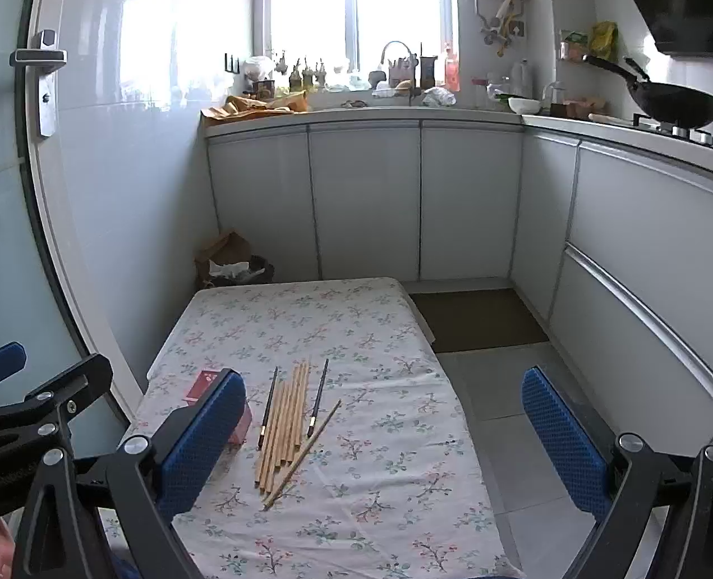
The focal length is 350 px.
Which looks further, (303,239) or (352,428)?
(303,239)

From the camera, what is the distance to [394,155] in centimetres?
117.6

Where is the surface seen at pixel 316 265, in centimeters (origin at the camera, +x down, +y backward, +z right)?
(-9.6, -139.2, -16.1)

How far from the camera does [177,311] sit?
996 millimetres

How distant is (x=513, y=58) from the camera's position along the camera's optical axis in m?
1.367

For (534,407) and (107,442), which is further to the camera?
(107,442)

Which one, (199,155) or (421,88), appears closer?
(199,155)

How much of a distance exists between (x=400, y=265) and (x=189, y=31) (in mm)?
1243

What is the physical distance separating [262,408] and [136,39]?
3.201 ft

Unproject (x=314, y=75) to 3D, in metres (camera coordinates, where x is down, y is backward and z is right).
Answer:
(-1.103, -1.540, -0.239)

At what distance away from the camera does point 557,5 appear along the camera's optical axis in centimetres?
97.2

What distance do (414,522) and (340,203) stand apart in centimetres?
109.7

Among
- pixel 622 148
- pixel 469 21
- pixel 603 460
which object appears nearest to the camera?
pixel 603 460

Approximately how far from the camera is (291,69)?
150.7cm

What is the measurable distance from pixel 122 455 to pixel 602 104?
1.816 meters

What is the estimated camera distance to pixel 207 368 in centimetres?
67.4

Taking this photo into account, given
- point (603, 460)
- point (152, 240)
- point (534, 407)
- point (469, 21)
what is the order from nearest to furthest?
point (603, 460)
point (534, 407)
point (152, 240)
point (469, 21)

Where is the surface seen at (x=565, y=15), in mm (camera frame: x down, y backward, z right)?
(-1266, -989, 935)

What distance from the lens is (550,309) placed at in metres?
1.057

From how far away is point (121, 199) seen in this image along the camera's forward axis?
2.307 feet

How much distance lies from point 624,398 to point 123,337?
1.251 metres

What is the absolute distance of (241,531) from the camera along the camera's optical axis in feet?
1.197

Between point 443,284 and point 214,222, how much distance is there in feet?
3.207
